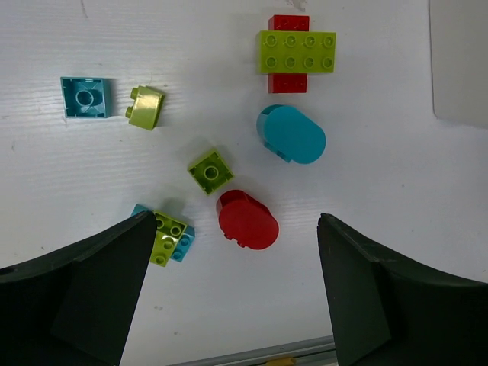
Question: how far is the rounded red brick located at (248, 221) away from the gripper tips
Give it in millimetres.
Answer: 135mm from the fingertips.

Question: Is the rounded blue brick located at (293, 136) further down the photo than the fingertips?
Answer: No.

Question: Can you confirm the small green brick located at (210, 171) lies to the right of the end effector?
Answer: no

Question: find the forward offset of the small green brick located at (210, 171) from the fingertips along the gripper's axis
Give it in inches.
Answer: Approximately 4in.

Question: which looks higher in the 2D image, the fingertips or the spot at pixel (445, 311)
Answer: In the 2D image, the fingertips appear higher than the spot at pixel (445, 311).

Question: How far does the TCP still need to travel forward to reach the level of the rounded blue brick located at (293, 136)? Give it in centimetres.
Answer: The rounded blue brick located at (293, 136) is 12cm ahead.

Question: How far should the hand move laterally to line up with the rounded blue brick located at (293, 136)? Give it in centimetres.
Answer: 5cm to the right, roughly.

